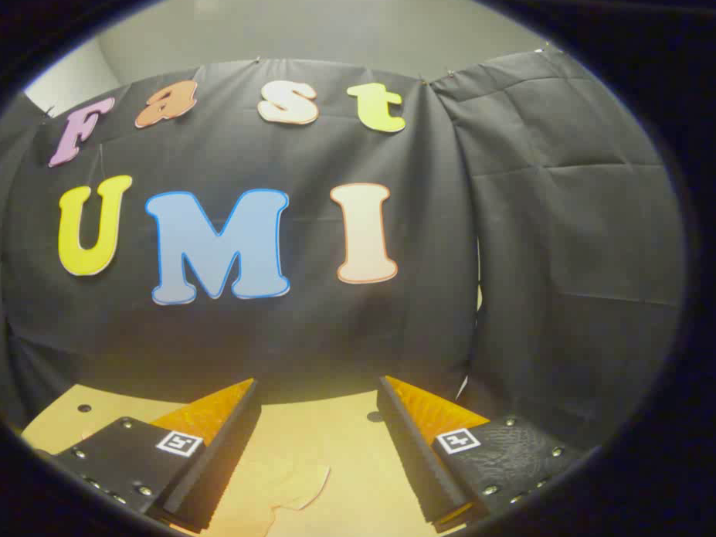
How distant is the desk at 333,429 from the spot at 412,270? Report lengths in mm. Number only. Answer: 551
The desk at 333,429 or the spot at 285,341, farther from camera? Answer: spot at 285,341
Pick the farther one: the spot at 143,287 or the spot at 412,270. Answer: spot at 412,270
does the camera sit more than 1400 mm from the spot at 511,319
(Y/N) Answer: N.
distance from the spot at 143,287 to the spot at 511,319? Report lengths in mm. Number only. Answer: 998
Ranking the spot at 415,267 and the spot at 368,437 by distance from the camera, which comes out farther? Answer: spot at 415,267
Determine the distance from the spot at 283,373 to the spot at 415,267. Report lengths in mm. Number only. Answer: 522
